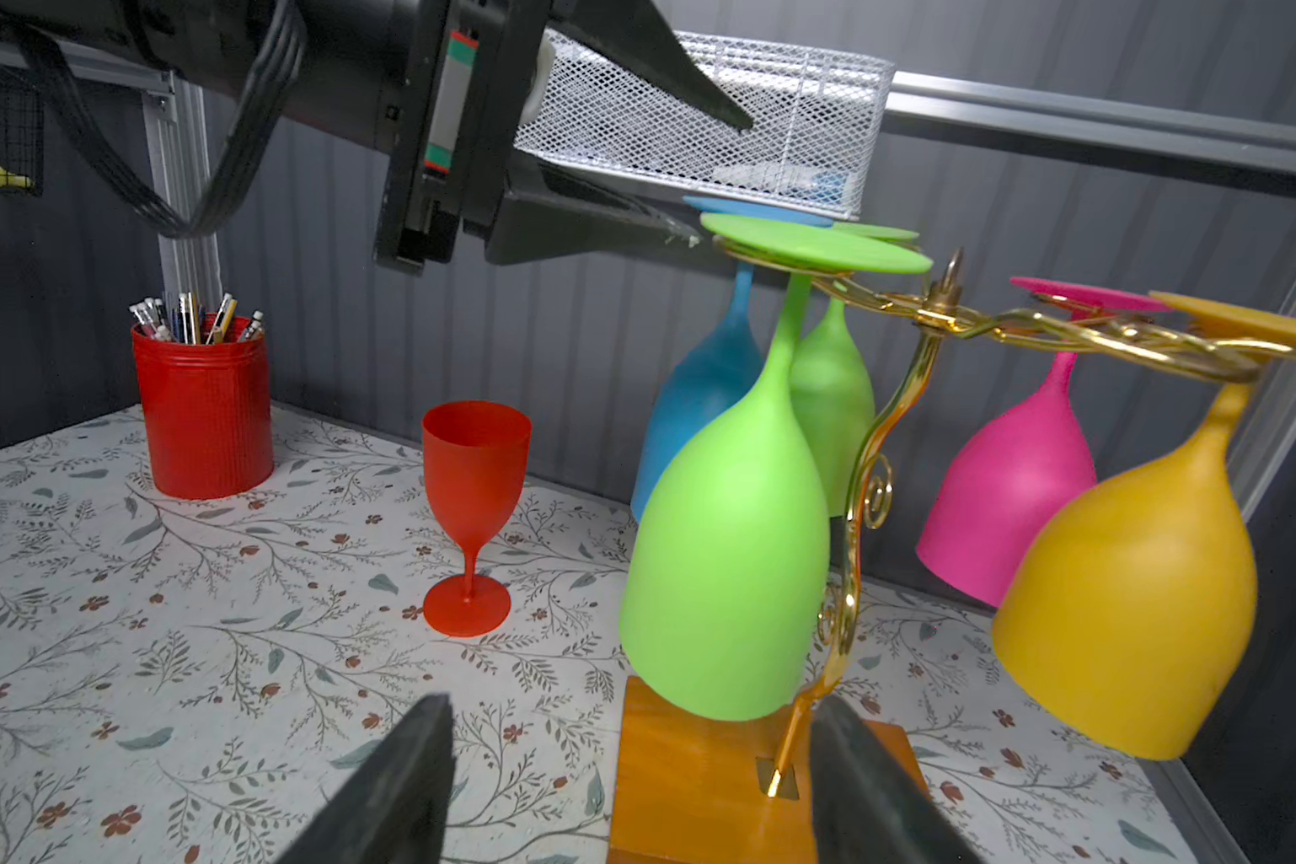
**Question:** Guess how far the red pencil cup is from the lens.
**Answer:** 21.2 in.

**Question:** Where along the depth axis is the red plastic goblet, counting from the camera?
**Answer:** The camera is 16.2 in from the red plastic goblet.

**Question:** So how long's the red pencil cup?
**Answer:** I'd guess 5.9 in.

